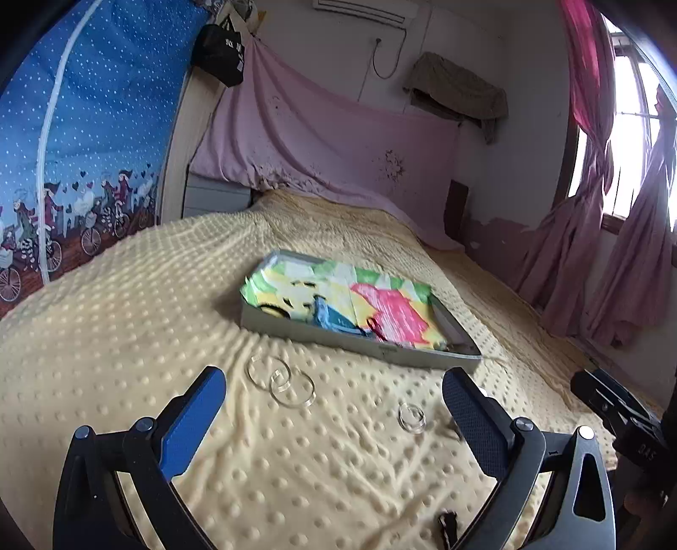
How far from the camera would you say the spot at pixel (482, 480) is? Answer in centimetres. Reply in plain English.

17.3 cm or so.

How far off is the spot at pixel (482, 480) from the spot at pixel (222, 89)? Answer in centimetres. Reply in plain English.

Around 196.3 cm, point to point.

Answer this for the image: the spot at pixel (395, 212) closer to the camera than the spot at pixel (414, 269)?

no

